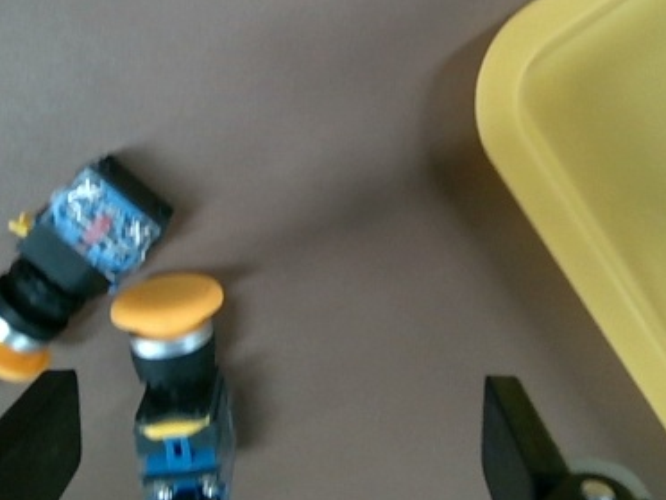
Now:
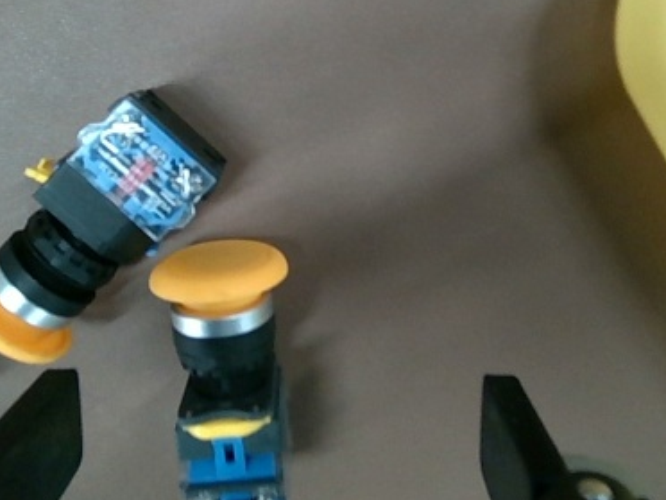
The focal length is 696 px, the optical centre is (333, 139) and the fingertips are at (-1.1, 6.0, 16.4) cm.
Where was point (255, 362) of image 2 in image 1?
[197, 375]
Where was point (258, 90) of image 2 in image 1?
[199, 151]
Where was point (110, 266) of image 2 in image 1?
[78, 301]
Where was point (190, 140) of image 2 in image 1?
[141, 198]
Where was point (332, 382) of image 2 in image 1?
[267, 388]
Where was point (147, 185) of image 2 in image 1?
[106, 237]
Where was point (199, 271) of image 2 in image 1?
[150, 304]
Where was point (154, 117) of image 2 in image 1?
[111, 181]
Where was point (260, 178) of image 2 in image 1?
[202, 223]
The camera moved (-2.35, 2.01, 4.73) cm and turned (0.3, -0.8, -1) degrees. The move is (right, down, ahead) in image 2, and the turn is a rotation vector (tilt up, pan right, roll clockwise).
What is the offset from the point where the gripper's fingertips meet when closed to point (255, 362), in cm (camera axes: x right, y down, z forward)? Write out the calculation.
In image 1: (197, 375)
Lens distortion: small
Without the rotation = (197, 375) rotated by (-0.3, 0.8, 1) degrees = (203, 376)
Shift in x = 203 − 255 = -52 px
Pixels from centre = 203 − 333 = -130 px
Depth = (focal length × move right − pixels from centre × move ahead) / shift = (696 × (-2.35) − (-130) × 4.73) / (-52) = (-1635.6 − (-614.9)) / (-52) = -1020.7 / (-52) = 19.6 cm
Right of the camera = (x − centre x) × depth / focal length = (255 − 333) × 19.6 / 696 = -2.2 cm
Down from the camera = (y − centre y) × depth / focal length = (362 − 139) × 19.6 / 696 = 6.3 cm
Offset = (right, down, depth) − fingertips = (-2.2, 6.3, 19.6) − (-1.1, 6.0, 16.4) = (-1.1, 0.3, 3.2) cm
Is that point where the fingertips would close? no
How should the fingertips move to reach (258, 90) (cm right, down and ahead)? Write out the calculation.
In image 1: (199, 151)
Lens distortion: small
Without the rotation = (199, 151) rotated by (-0.3, 0.8, 1) degrees = (209, 152)
Shift in y = 152 − 90 = 62 px
Pixels from centre = 152 − 139 = 13 px
Depth = (focal length × move down − pixels from centre × move ahead) / shift = (696 × 2.01 − 13 × 4.73) / 62 = (1398.96 − 61.49) / 62 = 1337.47 / 62 = 21.6 cm
Right of the camera = (x − centre x) × depth / focal length = (258 − 333) × 21.6 / 696 = -2.3 cm
Down from the camera = (y − centre y) × depth / focal length = (90 − 139) × 21.6 / 696 = -1.5 cm
Offset = (right, down, depth) − fingertips = (-2.3, -1.5, 21.6) − (-1.1, 6.0, 16.4) = (-1.2, -7.5, 5.2) cm
Is that point where the fingertips would close? no
